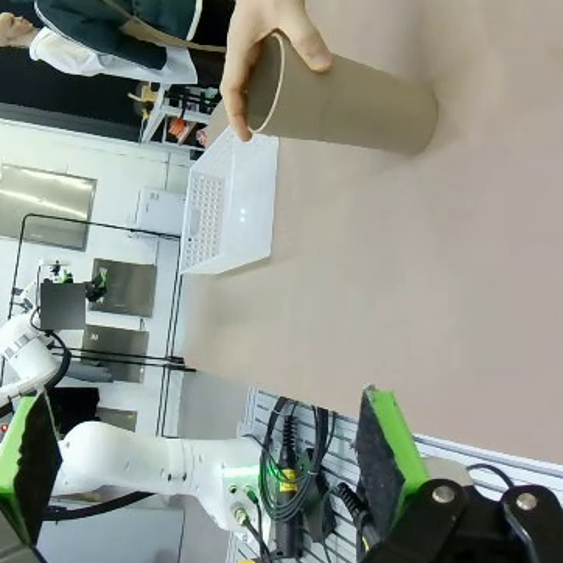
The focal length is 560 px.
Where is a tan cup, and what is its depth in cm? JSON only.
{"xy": [356, 106], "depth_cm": 44.7}
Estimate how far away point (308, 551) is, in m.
0.812
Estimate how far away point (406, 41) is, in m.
0.535
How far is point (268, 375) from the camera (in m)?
0.763
